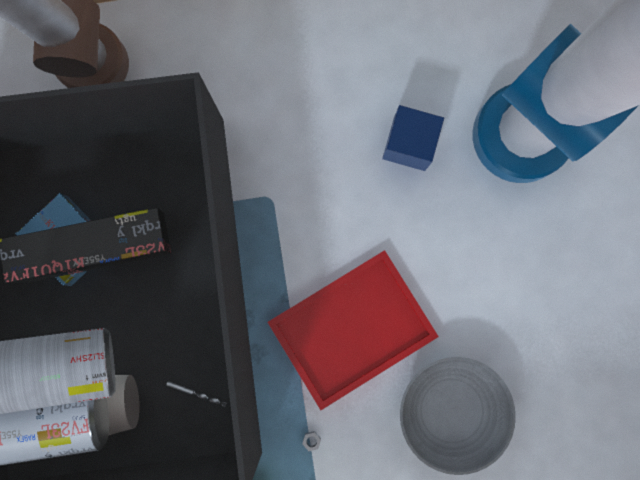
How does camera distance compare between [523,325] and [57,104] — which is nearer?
[57,104]

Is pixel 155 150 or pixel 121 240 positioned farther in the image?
pixel 155 150

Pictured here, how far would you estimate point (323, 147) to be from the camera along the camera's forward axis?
2.665 ft

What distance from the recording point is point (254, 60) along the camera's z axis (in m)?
0.822

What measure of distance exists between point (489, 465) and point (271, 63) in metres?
0.537

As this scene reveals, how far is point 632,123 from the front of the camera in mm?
816

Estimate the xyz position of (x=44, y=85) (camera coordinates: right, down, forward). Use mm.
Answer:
(-338, -190, 818)

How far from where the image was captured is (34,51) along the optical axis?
0.710 metres

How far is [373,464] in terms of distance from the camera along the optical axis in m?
0.778

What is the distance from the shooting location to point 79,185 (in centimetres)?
80.3

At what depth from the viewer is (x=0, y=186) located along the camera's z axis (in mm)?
802

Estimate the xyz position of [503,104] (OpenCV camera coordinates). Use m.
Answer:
(0.215, -0.159, 0.782)

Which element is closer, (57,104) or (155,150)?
(57,104)

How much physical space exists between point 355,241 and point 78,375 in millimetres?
350

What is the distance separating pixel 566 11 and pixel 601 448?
531mm

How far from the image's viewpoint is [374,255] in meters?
0.801

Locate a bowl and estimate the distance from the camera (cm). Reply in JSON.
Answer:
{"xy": [457, 416], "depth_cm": 78.0}

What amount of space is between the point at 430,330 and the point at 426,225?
12.6 cm

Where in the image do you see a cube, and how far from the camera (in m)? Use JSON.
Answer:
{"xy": [413, 138], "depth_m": 0.759}
